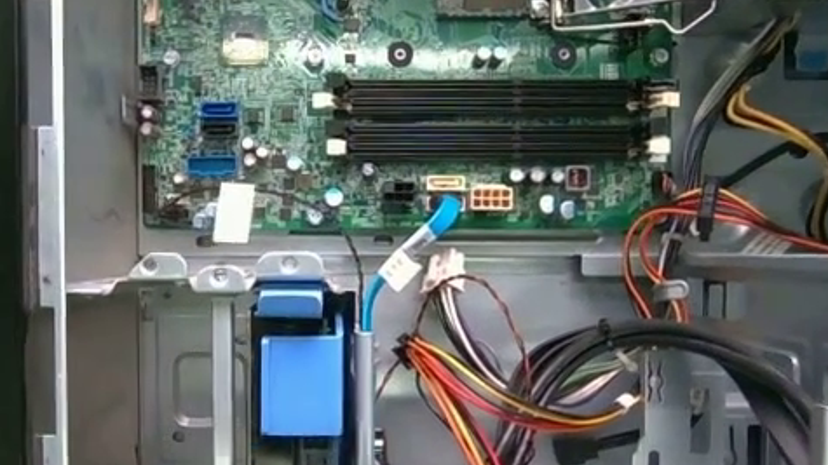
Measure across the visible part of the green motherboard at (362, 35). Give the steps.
Physical span ≈ 24.5 cm
Endpoints: (139, 32), (669, 41)
Span in the image = √((669 − 139)² + (41 − 32)²) = 530 px
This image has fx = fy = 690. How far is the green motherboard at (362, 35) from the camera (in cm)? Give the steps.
Distance = focal length × physical span ÷ span in the image = 690 × 24.5 ÷ 530 = 31.9 cm
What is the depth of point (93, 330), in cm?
26.7
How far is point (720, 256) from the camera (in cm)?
27.0
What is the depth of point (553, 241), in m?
0.33
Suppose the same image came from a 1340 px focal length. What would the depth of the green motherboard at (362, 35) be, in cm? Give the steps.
Distance = focal length × physical span ÷ span in the image = 1340 × 24.5 ÷ 530 = 61.9 cm
